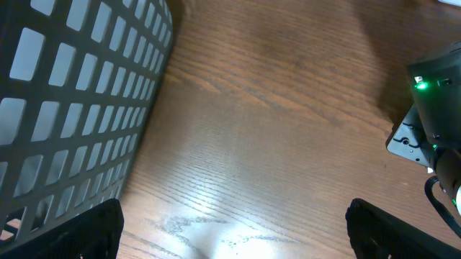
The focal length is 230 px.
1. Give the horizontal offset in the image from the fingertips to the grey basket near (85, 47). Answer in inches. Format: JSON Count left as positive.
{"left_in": 4.0}
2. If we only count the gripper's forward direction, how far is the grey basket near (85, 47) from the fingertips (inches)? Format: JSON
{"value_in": 3.8}
